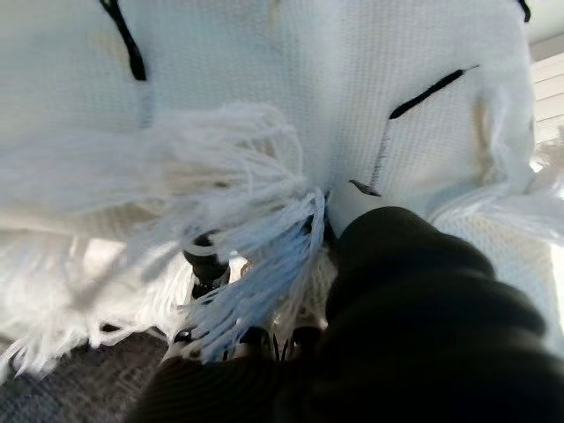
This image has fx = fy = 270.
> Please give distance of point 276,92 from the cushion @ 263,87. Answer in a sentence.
The distance is about 0.005 m.
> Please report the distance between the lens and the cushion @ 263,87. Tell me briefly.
Somewhere near 0.108 m.
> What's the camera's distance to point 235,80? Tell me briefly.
Close to 0.107 m.
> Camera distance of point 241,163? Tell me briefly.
Looks like 0.095 m.
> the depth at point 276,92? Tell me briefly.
Depth: 0.109 m.
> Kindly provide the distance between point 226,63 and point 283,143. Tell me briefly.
Around 0.038 m, point to point.
